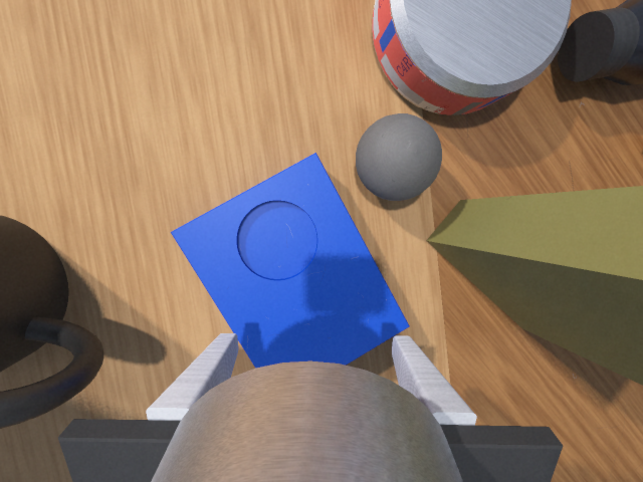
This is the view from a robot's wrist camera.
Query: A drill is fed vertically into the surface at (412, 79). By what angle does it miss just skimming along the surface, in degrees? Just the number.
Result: 0
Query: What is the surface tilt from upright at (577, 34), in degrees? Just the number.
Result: 0
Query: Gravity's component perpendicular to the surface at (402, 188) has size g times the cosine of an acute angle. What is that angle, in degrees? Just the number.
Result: 51
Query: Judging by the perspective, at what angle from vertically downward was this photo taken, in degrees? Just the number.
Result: 9
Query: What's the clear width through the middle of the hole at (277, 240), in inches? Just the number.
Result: 1.5
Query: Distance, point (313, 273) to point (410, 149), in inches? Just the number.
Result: 2.8
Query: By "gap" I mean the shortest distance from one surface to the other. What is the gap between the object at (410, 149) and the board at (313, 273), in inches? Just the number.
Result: 0.5
